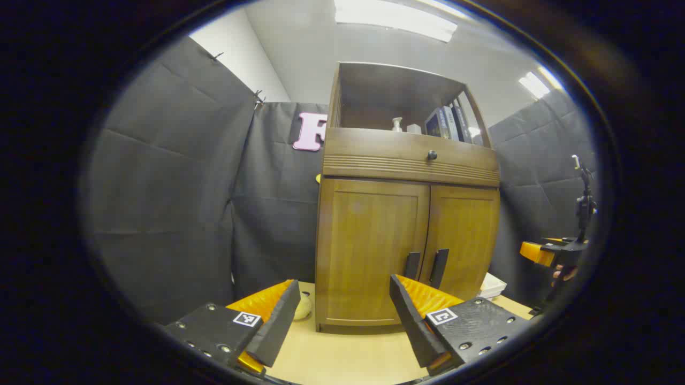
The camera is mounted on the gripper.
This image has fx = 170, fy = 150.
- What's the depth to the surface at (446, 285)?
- Roughly 36.9 cm from the viewpoint.
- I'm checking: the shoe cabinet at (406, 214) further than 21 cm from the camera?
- Yep.
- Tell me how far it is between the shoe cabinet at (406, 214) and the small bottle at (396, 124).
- It's about 46.8 cm.
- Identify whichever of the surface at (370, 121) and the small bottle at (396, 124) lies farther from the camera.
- The surface at (370, 121), I'd say.
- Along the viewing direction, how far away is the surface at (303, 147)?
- Roughly 104.5 cm.
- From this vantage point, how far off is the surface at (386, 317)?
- The depth is 38.7 cm.
